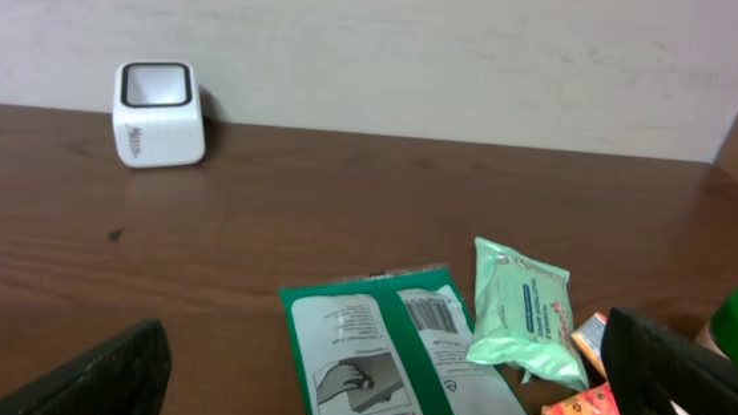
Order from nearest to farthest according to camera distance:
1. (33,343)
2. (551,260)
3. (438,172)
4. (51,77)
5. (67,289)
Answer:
(33,343)
(67,289)
(551,260)
(438,172)
(51,77)

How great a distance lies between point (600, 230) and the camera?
0.46m

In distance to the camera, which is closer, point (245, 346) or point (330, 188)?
point (245, 346)

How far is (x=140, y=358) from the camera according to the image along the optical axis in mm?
87

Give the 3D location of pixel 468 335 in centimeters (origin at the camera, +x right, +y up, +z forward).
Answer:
(6.9, -8.9, 30.1)

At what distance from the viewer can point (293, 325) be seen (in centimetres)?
29.1

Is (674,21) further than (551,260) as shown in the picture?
Yes

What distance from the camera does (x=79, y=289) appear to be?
1.062 feet

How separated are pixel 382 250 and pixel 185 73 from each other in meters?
0.33

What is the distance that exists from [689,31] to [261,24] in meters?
0.56

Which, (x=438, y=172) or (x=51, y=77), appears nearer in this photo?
(x=438, y=172)

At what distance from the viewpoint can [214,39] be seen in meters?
0.55

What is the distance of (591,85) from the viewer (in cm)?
58.6

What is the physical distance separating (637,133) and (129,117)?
67.1 centimetres

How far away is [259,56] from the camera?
56.5cm

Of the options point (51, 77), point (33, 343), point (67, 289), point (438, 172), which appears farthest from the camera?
point (51, 77)

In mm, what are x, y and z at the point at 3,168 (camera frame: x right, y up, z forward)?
(-385, 42, 455)

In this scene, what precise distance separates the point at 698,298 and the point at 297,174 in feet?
1.36

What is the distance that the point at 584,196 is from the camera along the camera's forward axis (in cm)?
52.4

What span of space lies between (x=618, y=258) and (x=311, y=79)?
0.42m

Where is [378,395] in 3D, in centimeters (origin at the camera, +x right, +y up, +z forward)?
(0.5, -10.5, 24.3)

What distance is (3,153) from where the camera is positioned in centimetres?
48.2
